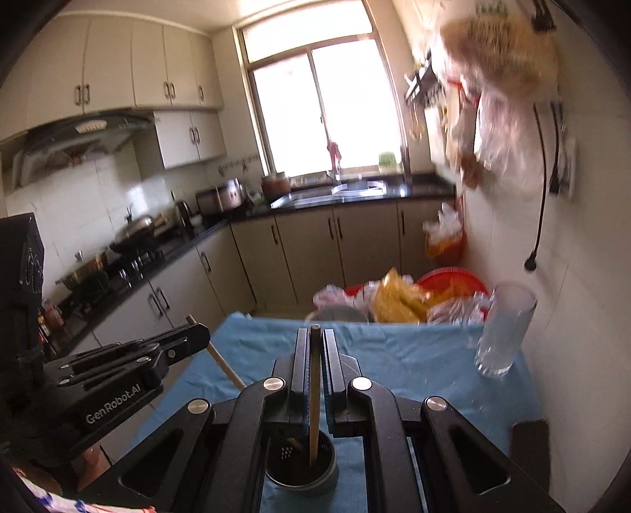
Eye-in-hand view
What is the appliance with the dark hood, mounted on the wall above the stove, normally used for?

It is normally used to draw away smoke, steam and cooking smells.

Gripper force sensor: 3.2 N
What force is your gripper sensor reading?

The gripper force sensor reads 3.2 N.

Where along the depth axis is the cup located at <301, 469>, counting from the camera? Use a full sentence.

The cup located at <301, 469> lies at roughly 208 millimetres from the camera.

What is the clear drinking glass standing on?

The blue cloth

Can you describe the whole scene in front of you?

You are in a kitchen with pale cabinets, a dark countertop running along two walls and a bright window at the back. In front of you is a surface covered with a blue cloth, holding several items, and plastic bags hang on the wall to the right. Black robotic gripper parts are visible in the foreground.

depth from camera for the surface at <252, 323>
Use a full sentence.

Relative to the camera, the surface at <252, 323> sits at a depth of 593 millimetres.

